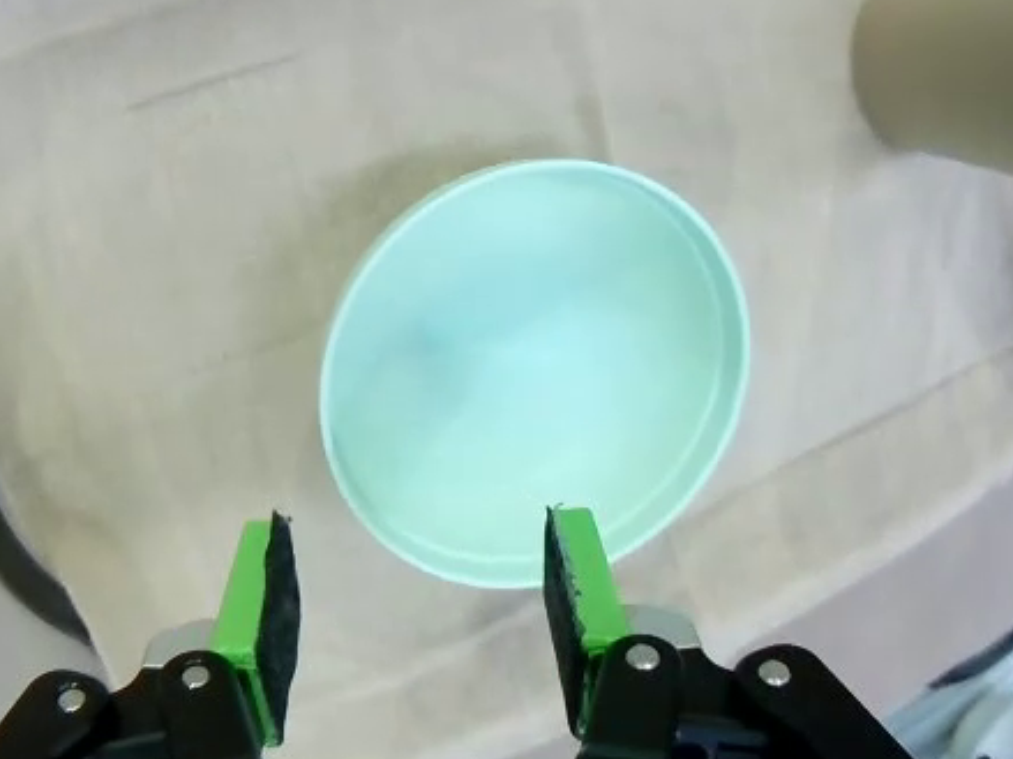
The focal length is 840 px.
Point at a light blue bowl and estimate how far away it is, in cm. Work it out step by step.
Location: (538, 342)
Opposite edges: (534, 162), (534, 584)
Span in pixels = 584 − 162 = 422 px
True span ≈ 11.3 cm
Depth = focal length × true span ÷ span in pixels = 840 × 11.3 ÷ 422 = 22.5 cm
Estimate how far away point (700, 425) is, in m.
0.230
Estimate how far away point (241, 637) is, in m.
0.115
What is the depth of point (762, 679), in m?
0.098
